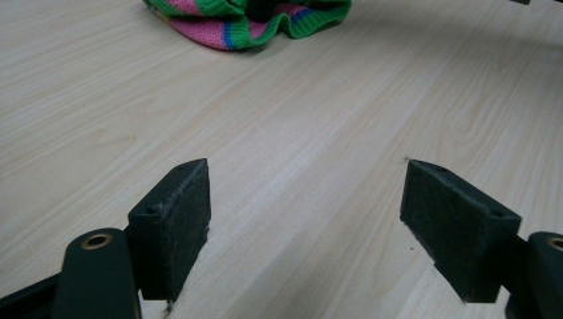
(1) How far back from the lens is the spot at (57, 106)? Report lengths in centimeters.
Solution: 20.0 centimeters
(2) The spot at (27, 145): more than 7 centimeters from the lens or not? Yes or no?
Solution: Yes
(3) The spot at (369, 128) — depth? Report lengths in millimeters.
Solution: 202 millimeters
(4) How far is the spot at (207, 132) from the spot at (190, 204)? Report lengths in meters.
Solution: 0.117 meters
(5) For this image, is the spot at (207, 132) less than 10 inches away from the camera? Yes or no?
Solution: Yes
